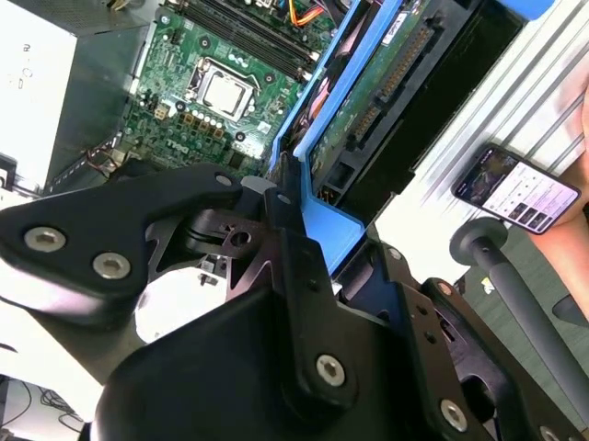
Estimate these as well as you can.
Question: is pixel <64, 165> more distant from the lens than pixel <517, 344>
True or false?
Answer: False.

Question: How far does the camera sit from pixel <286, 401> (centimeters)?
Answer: 6.2

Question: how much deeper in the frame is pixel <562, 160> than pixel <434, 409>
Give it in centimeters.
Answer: 39.7

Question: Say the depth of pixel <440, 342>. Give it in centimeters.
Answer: 8.6

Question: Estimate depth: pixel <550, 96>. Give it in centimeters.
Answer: 42.4

